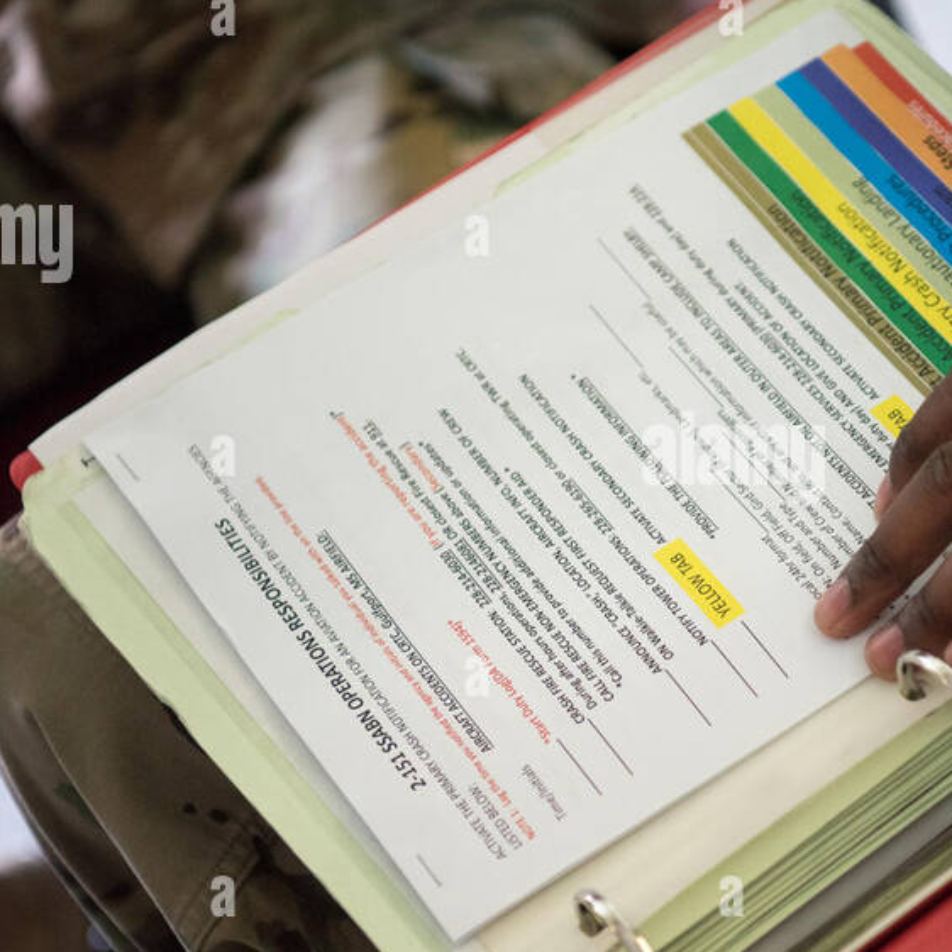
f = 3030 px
the white paper page near [529, 512] est. width (centimeters): 21.0
